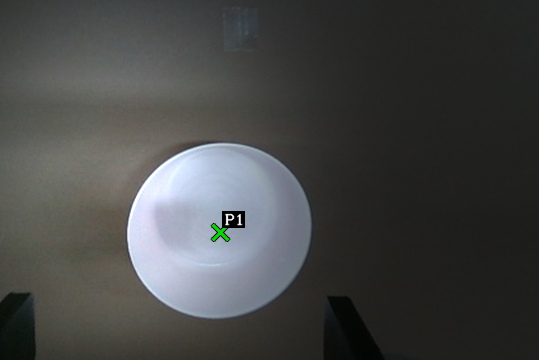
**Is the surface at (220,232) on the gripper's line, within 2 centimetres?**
No

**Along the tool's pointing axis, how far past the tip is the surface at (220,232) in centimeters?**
Approx. 19.9 centimetres.

